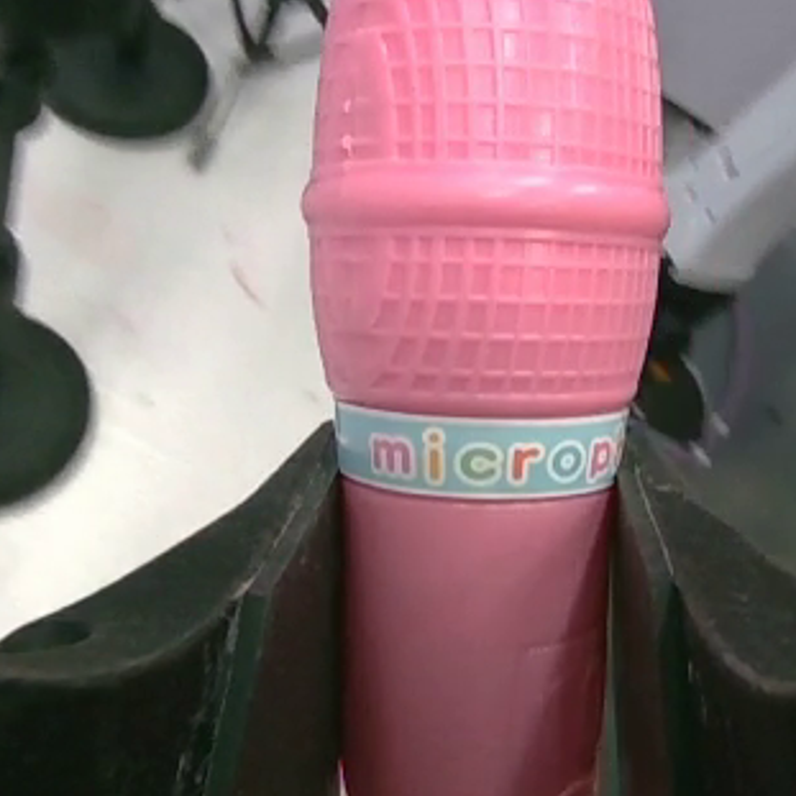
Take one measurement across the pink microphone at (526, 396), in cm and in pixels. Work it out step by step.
True size ≈ 3.5 cm
Edges: (336, 396), (630, 396)
Size in pixels = 630 − 336 = 294 px
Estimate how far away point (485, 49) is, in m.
0.107
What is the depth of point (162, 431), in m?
0.534
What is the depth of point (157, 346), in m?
0.556
